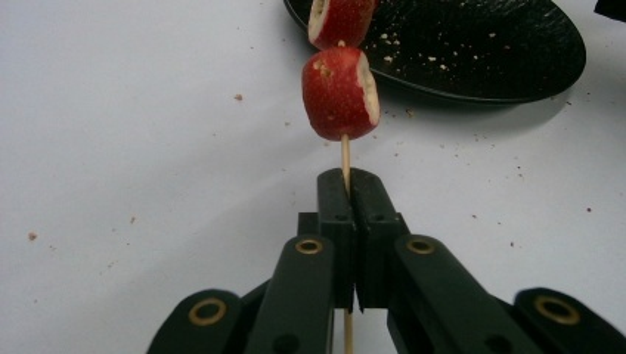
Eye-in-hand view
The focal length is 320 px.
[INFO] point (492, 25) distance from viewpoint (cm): 24
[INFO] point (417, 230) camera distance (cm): 14
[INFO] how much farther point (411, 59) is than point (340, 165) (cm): 4
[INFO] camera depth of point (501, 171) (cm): 17
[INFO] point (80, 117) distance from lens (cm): 16
